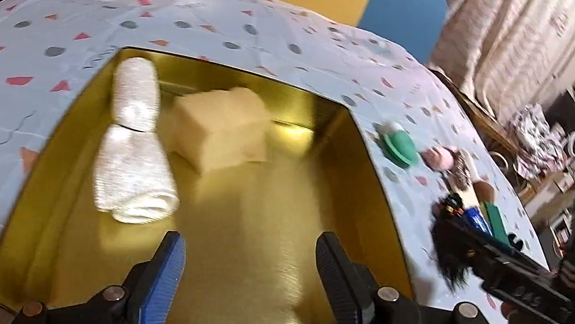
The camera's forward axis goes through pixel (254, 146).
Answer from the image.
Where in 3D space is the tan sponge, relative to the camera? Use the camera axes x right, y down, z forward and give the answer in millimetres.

(-24, -25, 222)

